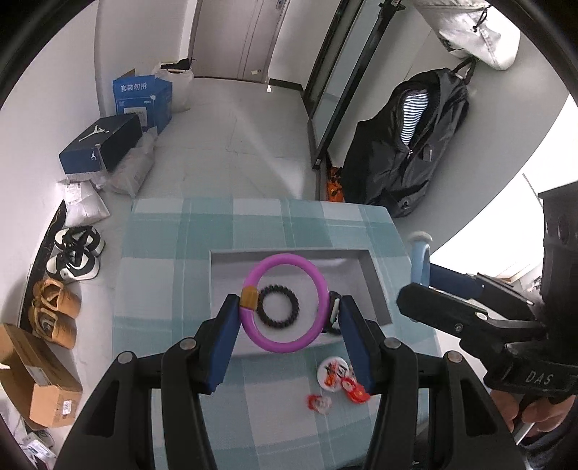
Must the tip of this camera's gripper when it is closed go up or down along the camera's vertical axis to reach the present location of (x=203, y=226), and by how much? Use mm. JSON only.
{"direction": "up", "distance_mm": 61}

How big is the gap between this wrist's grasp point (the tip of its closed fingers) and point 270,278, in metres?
0.136

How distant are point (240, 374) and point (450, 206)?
52.8 centimetres

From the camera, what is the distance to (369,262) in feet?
0.819

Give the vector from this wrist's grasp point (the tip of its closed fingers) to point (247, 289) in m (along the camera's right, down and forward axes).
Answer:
(-0.021, -0.013, -0.018)

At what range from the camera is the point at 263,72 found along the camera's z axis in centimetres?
173.8

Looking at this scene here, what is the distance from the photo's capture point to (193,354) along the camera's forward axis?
0.069m

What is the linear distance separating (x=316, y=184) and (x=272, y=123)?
2.069 ft

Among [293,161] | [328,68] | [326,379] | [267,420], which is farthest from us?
[328,68]

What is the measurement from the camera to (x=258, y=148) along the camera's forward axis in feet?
3.682

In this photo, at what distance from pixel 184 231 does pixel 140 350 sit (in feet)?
0.517

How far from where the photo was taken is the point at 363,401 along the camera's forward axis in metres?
0.206

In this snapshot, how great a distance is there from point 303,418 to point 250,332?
0.168 metres

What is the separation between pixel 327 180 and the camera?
973mm

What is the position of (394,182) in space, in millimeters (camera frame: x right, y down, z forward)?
(253, -154, 475)

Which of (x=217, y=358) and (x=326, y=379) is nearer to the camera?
(x=217, y=358)

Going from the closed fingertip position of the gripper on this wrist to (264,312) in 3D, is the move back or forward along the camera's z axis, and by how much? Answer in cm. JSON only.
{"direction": "forward", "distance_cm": 10.8}

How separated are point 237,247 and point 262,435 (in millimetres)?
225

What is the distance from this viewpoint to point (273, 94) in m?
1.679

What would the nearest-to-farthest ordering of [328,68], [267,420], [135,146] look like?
[267,420] → [135,146] → [328,68]

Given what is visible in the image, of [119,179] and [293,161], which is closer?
[119,179]

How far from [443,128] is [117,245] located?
3.331 ft

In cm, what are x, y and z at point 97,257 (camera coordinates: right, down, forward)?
(-67.5, 4.0, 56.7)

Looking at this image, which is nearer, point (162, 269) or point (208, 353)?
point (208, 353)

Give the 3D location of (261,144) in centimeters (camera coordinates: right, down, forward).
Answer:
(-15.5, -57.7, 115.5)

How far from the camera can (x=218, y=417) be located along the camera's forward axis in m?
0.167

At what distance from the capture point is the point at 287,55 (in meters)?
1.576
